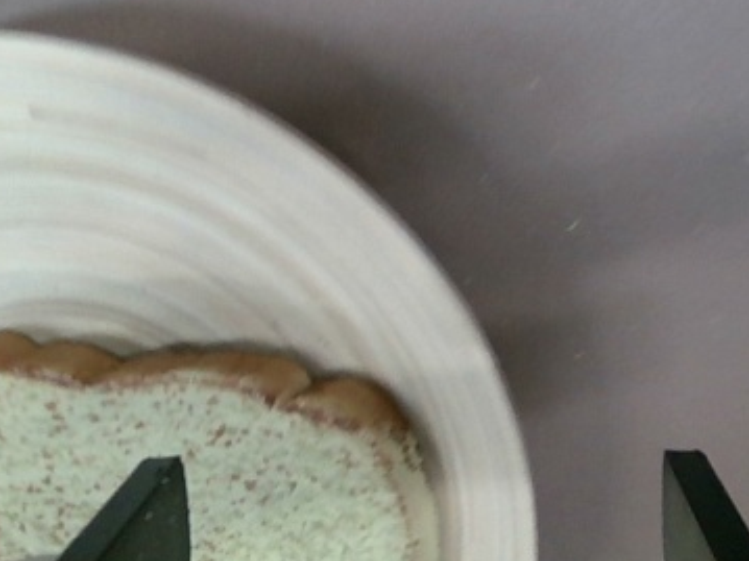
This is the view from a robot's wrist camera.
Q1. Does the ray from the fingers go within 2 inches of the plate located at (7, 180)? Reply YES or NO.
A1. NO

Q2. Is the plate located at (7, 180) still farther away than 7 inches along the line the tool tip is pointing? Reply YES or NO.
A2. NO

Q3. What's the left-right and up-down distance between where the gripper is pointing and the bread located at (313, 514) (inches)?
A3. left by 1.5 inches and down by 2.0 inches

Q4. I need the approach-axis distance from the fingertips to the bread located at (313, 514). Give it in inches.
A4. ~2.9 inches

